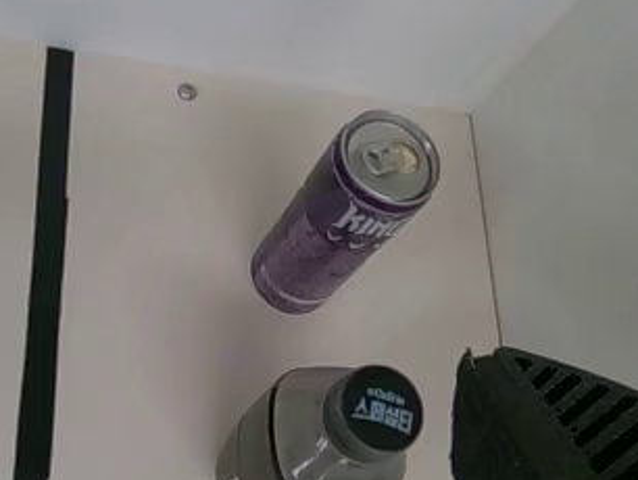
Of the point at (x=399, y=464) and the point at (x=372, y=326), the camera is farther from the point at (x=372, y=326).
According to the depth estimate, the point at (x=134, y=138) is 21.6 inches from the camera.
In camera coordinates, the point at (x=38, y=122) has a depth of 20.8 inches.
